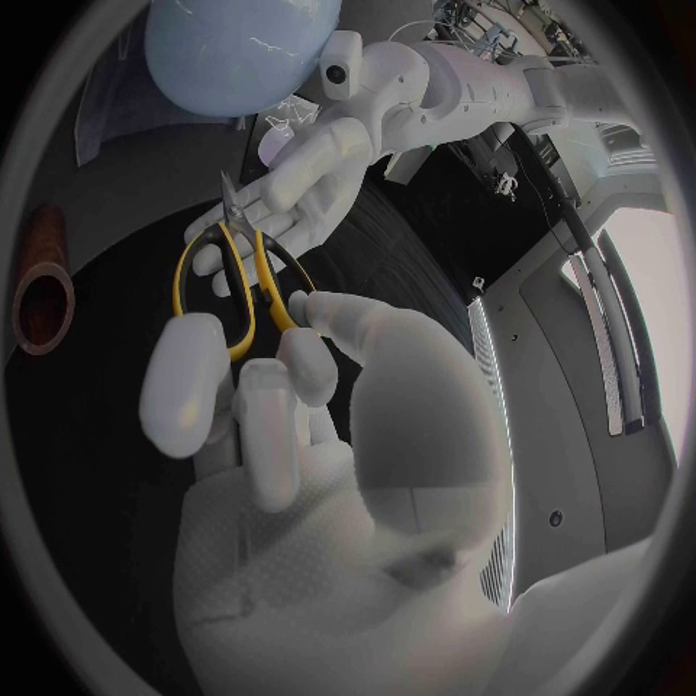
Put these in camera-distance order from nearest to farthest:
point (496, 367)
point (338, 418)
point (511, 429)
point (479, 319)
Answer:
point (338, 418) → point (511, 429) → point (496, 367) → point (479, 319)

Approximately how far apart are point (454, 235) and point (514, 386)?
154.8 cm

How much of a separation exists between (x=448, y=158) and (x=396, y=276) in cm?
159.7

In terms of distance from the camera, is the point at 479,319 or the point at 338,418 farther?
the point at 479,319

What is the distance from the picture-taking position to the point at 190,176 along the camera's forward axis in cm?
21.7

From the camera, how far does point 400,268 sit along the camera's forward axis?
139.2cm

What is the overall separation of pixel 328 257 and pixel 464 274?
75.94 inches

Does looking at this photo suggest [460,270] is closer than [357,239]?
No

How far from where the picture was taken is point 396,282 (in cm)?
125.9

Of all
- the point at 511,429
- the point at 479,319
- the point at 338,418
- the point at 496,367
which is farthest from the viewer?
the point at 479,319

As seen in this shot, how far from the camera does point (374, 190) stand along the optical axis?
2066 mm

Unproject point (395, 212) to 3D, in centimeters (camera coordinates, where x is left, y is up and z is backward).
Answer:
(-62.3, 128.5, -208.4)

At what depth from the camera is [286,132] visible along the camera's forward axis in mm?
298

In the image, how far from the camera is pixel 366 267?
111.9 centimetres

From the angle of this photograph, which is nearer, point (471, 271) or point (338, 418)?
point (338, 418)

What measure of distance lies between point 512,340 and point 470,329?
1.882 feet

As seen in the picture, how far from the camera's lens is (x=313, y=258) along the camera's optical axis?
893mm

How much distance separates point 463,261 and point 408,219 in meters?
0.789

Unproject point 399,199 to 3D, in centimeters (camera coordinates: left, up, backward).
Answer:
(-70.1, 146.5, -211.2)

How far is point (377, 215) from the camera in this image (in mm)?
1681

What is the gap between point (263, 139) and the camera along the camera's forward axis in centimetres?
27.9

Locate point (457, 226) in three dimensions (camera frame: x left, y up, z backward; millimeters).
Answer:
(-1344, 1125, -1903)

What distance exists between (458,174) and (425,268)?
1.091 metres
